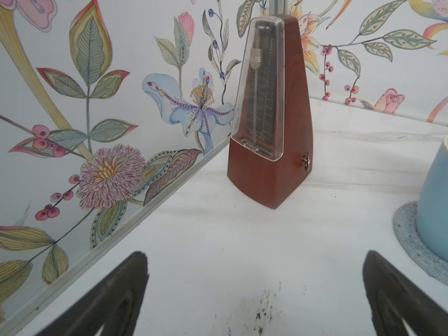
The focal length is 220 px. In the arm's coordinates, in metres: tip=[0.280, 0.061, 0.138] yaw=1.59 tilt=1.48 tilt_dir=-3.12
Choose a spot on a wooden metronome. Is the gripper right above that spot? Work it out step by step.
Wooden metronome: at (270, 164)
Where the gripper would land: below the picture
Gap right in the picture ≈ 0.019 m
Gap up in the picture ≈ 0.153 m
Picture right, in the arm's axes = (cos(yaw), sin(yaw)) = (cos(1.59), sin(1.59)) = (-0.019, 1.000)
Picture up, in the arm's axes = (-sin(yaw), cos(yaw)) = (-1.000, -0.019)
Move = gap right · picture right + gap up · picture up = 0.019 · (-0.019, 1.000) + 0.153 · (-1.000, -0.019) = (-0.153, 0.016) m
Goal = tip + move = (0.280, 0.061) + (-0.153, 0.016) = (0.127, 0.077) m
Length of the move = √((-0.153)² + 0.016²) = 0.154 m
Lined up (within 0.02 m)? 0.154 ≥ 0.02, so no
